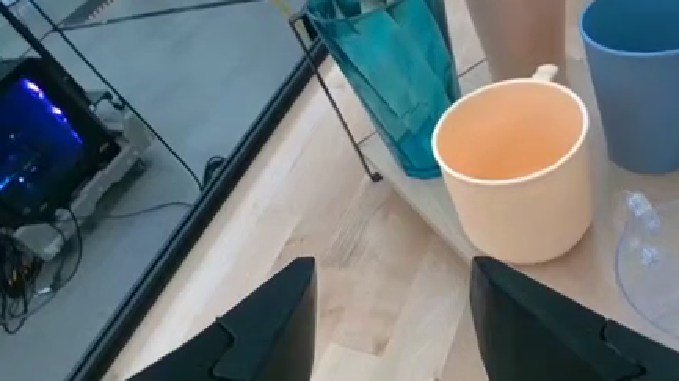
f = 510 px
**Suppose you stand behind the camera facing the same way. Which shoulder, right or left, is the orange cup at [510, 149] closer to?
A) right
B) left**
A) right

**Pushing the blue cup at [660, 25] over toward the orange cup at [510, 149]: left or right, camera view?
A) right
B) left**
B) left

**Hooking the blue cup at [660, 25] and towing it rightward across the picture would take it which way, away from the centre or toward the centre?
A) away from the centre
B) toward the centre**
A) away from the centre

